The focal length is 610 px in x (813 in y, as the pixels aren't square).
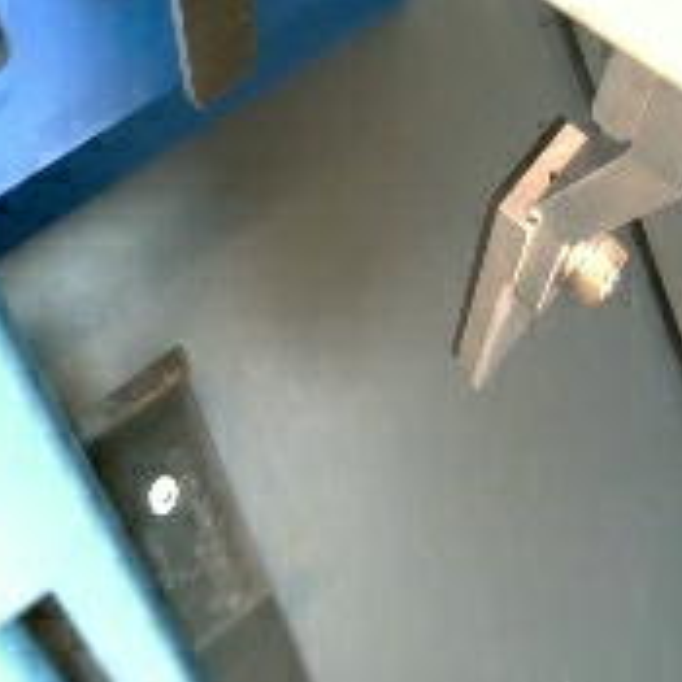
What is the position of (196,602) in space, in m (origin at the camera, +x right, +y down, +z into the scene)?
(-0.054, 0.073, 0.225)

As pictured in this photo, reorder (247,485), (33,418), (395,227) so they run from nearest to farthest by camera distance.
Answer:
(33,418) < (247,485) < (395,227)

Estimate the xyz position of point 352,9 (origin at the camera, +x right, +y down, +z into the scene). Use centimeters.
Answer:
(0.4, -9.7, 23.4)

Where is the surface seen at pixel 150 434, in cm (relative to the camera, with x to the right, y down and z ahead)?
(-7.1, 2.6, 22.3)

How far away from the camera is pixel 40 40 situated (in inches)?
6.99

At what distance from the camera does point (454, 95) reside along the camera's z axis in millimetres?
271

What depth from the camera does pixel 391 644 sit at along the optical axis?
0.253 m

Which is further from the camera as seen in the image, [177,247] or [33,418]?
[177,247]

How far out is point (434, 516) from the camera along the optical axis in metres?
0.260

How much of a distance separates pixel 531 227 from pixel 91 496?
119mm

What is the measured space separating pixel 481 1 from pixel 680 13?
22.8cm

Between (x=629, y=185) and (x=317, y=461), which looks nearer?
(x=629, y=185)

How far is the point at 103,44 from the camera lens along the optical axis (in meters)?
0.183

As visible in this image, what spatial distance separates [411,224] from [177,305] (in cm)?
10.2

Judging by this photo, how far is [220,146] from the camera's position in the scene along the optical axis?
241 mm

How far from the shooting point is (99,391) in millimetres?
225

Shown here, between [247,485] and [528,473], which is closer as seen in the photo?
[247,485]

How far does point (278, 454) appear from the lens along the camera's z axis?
0.797ft

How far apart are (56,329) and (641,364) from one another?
0.257 meters

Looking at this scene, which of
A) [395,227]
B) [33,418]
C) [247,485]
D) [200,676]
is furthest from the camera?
[395,227]

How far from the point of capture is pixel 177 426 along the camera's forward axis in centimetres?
22.6

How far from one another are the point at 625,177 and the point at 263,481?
0.174m

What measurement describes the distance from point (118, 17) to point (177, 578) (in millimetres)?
148
